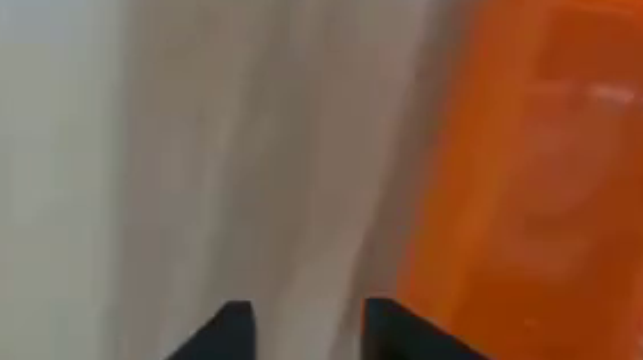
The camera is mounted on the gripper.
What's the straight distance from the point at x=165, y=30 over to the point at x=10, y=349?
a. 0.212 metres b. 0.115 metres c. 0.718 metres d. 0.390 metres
b. 0.115 metres
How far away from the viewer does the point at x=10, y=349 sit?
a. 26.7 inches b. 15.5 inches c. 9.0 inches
c. 9.0 inches
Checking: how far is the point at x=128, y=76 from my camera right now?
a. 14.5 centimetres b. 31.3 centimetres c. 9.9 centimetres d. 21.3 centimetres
d. 21.3 centimetres
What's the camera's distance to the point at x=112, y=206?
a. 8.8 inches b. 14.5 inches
a. 8.8 inches
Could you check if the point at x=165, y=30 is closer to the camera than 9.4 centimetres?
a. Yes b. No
b. No
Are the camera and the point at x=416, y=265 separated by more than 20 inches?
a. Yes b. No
b. No
